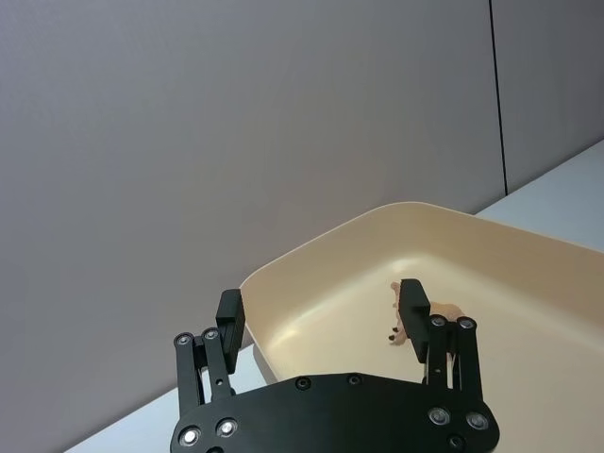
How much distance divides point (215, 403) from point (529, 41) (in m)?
0.611

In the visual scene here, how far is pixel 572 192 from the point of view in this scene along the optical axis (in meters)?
0.529

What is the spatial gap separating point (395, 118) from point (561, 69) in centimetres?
33.1

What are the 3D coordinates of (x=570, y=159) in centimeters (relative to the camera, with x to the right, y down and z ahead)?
(45.8, -11.6, 62.4)

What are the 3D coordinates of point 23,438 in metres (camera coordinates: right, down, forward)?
(-0.244, 0.185, 0.324)

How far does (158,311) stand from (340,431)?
0.970ft

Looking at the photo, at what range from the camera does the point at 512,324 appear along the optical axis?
336 mm

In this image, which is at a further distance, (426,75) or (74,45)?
(426,75)

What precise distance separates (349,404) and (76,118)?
0.946 ft

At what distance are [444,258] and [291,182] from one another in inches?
7.72

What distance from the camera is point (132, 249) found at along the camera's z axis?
0.328 meters

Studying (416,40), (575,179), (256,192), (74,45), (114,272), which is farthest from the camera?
(575,179)

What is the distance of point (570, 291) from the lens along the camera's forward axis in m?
0.307

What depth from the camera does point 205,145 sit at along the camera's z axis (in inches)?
13.20

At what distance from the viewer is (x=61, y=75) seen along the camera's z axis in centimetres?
27.1

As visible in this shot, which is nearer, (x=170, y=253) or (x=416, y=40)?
(x=170, y=253)

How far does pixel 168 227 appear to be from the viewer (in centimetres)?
33.9

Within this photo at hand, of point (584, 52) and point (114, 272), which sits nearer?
point (114, 272)

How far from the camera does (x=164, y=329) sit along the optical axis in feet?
1.193

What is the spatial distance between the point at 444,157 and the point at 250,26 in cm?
29.8

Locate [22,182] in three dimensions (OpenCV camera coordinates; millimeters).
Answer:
(-209, -34, 275)

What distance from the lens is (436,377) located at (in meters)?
0.130

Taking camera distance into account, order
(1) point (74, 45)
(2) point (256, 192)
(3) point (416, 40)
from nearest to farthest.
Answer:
(1) point (74, 45)
(2) point (256, 192)
(3) point (416, 40)
